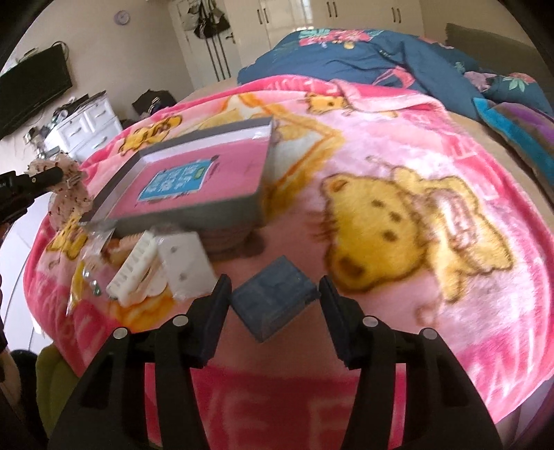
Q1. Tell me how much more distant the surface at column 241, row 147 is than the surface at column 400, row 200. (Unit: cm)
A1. around 14.9 centimeters

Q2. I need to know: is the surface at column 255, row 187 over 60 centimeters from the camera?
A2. no

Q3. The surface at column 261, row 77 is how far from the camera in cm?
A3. around 55.2 centimeters

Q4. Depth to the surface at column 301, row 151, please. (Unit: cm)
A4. around 30.2 centimeters

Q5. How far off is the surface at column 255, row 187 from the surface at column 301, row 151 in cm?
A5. around 10.4 centimeters

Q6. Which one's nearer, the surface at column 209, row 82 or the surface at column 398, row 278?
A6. the surface at column 398, row 278

